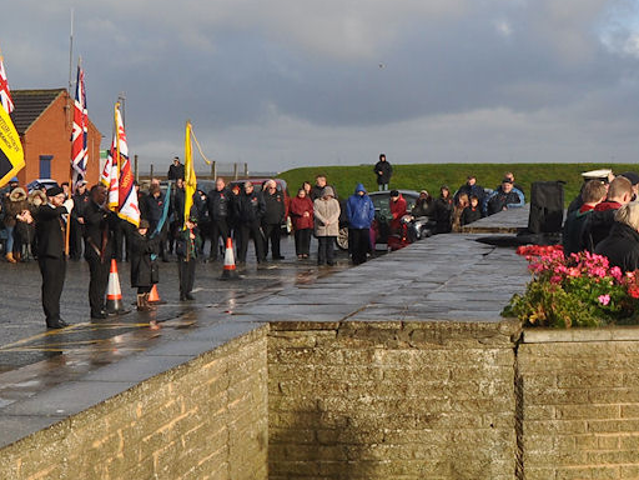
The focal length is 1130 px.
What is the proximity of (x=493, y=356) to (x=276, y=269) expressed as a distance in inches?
604

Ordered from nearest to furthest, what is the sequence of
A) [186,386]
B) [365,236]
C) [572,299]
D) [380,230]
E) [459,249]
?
[186,386], [572,299], [459,249], [365,236], [380,230]

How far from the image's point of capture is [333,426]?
7.30 metres

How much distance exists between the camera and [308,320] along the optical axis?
745 cm

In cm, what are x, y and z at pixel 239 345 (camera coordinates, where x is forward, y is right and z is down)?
(697, -47, 63)

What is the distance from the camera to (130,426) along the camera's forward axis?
220 inches

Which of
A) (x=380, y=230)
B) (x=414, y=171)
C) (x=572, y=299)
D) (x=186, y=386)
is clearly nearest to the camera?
(x=186, y=386)

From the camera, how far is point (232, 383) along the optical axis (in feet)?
22.5

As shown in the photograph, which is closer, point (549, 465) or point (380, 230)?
point (549, 465)

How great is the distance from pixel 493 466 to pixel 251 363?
165 cm

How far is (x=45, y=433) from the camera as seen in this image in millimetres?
4821

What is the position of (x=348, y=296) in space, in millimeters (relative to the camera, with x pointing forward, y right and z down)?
(9853, 262, 489)

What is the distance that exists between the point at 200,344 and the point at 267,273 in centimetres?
1461

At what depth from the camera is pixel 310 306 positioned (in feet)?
29.0

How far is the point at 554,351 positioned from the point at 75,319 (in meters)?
8.69

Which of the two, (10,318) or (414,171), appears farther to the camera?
(414,171)

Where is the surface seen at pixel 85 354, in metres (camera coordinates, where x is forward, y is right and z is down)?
(7.76, -1.49, 0.74)

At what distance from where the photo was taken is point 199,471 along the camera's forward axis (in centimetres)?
635

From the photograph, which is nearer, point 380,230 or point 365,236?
point 365,236

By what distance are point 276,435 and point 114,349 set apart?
1.30 metres

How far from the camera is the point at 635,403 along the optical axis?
7.01 metres

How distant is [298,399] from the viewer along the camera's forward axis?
738 cm

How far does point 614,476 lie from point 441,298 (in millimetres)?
2658
